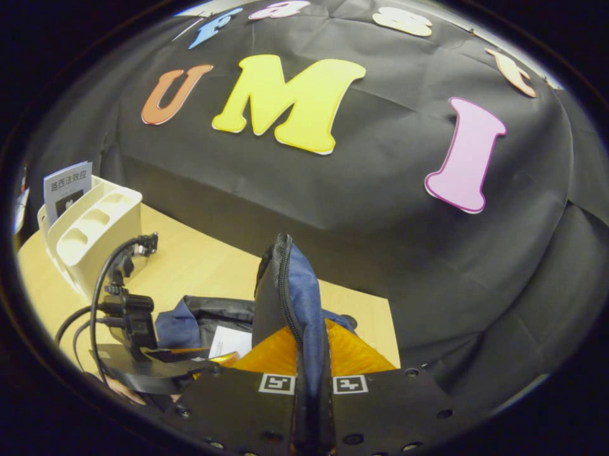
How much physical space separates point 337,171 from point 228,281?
383 mm

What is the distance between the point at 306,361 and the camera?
0.272 feet

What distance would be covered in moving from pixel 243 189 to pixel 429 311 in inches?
25.11

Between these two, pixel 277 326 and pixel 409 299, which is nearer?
pixel 277 326

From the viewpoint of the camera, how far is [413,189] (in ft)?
1.30

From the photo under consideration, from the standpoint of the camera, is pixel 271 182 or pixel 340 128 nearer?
pixel 340 128

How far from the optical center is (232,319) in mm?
341

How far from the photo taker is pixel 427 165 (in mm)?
368

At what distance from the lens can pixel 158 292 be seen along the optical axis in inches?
13.63

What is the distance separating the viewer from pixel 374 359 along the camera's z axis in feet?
0.26

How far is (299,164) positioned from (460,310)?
62.1 cm

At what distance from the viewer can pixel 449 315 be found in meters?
0.45

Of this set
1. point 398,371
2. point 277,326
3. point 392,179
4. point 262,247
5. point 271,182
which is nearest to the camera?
point 398,371

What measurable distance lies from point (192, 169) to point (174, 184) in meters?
0.10

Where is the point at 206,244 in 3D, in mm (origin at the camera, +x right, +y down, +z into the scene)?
(-290, 48, 570)

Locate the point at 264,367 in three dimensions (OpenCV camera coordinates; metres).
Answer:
(-0.019, 0.072, 0.075)

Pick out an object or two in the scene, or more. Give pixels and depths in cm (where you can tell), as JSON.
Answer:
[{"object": "white bookshelf", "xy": [92, 234]}, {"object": "white book", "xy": [229, 342], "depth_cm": 29.7}]

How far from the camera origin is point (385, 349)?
38.9 cm
